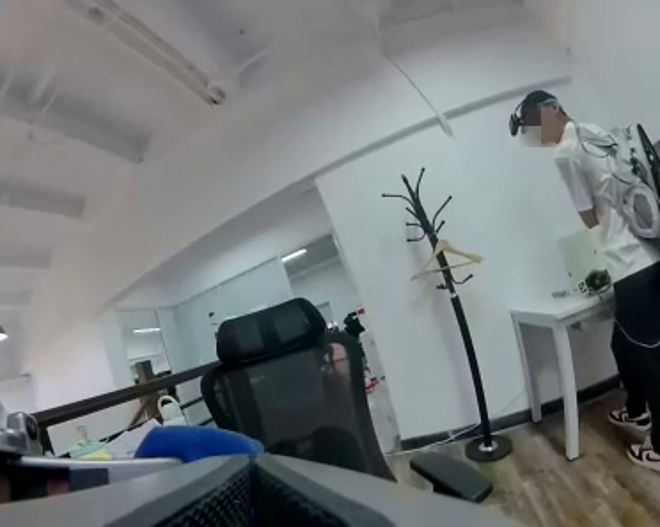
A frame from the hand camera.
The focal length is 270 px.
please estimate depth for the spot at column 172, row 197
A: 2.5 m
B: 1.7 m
A
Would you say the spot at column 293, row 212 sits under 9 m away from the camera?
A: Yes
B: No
A
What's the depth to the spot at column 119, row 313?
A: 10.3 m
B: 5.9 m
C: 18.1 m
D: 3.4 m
D
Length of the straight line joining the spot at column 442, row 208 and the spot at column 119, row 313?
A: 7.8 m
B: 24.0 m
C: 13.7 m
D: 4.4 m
D
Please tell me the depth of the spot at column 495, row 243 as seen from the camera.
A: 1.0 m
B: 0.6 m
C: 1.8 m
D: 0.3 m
C
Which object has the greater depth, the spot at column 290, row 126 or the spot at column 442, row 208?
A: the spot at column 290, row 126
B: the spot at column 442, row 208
A
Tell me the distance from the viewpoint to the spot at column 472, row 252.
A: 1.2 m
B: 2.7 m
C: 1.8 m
C
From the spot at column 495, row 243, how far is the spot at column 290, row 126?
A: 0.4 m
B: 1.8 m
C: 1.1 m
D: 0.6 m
B
